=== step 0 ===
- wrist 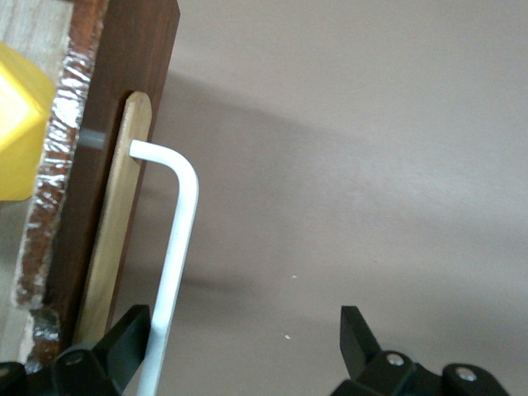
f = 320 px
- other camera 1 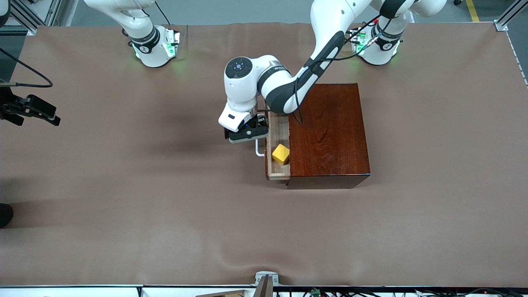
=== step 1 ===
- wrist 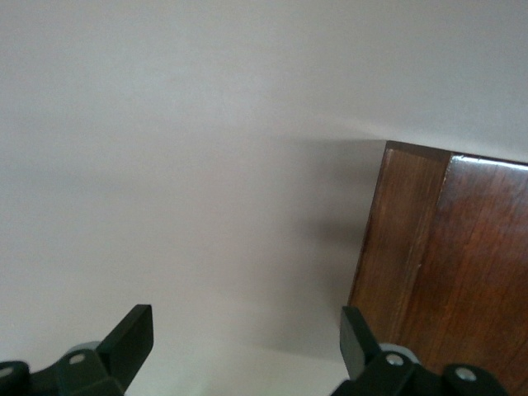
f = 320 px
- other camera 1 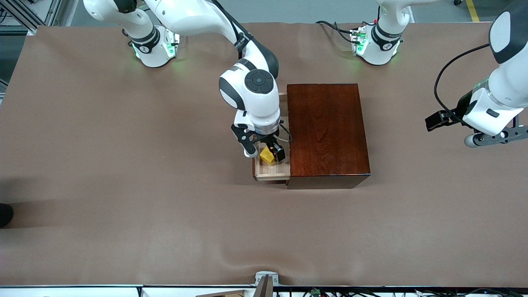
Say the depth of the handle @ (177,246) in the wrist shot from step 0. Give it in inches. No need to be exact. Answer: 5
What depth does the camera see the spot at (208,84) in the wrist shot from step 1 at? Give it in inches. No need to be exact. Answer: 20
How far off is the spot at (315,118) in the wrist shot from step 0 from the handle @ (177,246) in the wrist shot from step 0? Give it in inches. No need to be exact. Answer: 8
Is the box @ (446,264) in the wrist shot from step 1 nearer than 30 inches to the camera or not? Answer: yep
